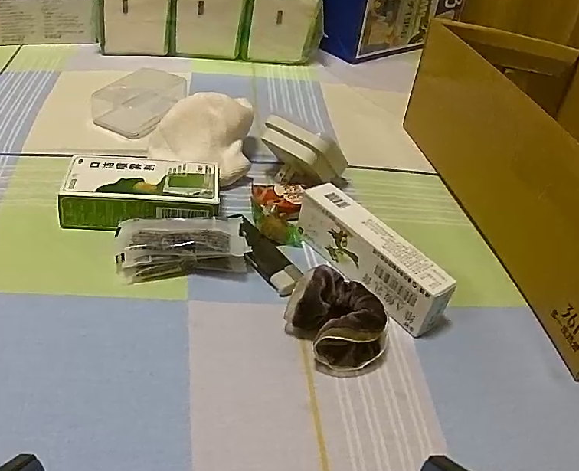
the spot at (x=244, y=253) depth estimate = 38.0 centimeters
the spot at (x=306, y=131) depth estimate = 45.1 centimeters
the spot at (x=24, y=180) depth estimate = 43.6 centimeters
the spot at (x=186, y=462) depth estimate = 27.4 centimeters
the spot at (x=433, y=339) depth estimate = 37.5 centimeters
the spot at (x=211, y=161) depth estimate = 46.1 centimeters
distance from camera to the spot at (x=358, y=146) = 55.9 centimeters
